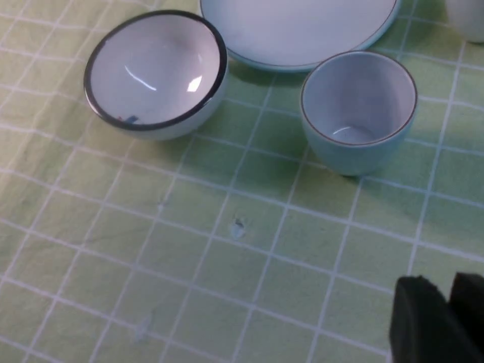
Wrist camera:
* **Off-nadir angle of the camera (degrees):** 27
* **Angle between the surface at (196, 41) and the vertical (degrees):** 40
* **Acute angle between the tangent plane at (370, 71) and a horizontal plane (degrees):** 77
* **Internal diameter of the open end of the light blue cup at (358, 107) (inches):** 3
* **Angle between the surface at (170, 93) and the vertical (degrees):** 79
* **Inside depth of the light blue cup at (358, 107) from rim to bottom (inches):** 3
